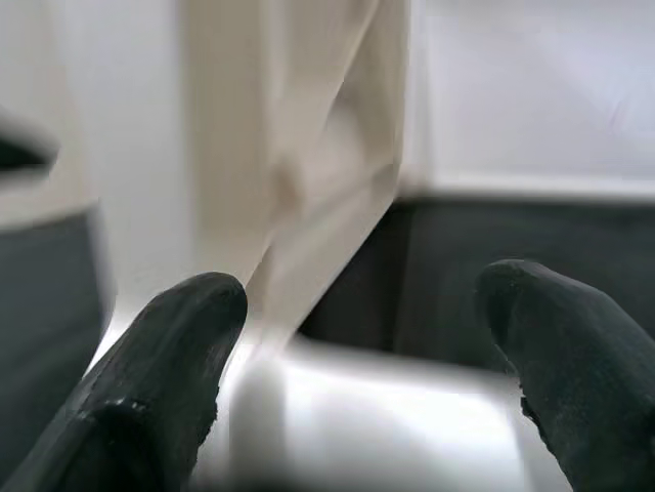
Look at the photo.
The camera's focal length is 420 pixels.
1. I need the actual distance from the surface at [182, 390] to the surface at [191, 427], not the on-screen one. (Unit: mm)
9 mm
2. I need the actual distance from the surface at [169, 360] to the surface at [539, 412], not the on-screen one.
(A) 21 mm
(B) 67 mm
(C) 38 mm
(B) 67 mm
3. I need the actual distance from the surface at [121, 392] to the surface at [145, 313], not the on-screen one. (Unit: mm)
17 mm
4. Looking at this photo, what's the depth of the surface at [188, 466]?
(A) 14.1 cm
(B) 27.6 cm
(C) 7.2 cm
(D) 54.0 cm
(C) 7.2 cm
